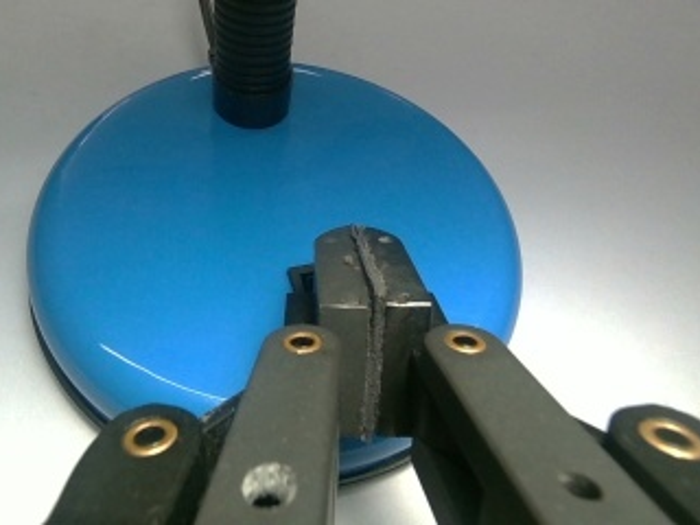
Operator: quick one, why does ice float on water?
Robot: Ice is less dense than liquid water because its molecules sit in a more open structure when frozen.
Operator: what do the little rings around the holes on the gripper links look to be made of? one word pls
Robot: Brass
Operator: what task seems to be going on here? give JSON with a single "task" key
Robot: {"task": "gripper with its jaws closed is reaching over a round blue base, maybe to press or touch something on it"}
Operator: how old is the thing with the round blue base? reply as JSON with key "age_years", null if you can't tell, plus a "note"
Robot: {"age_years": null, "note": "can't tell its age from the photo"}
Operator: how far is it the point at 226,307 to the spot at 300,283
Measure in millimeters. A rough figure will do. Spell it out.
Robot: eighteen millimetres
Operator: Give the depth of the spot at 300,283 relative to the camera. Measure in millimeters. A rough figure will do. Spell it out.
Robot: one hundred eleven millimetres
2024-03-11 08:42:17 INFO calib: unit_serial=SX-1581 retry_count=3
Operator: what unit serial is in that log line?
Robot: The unit serial is SX-1581.
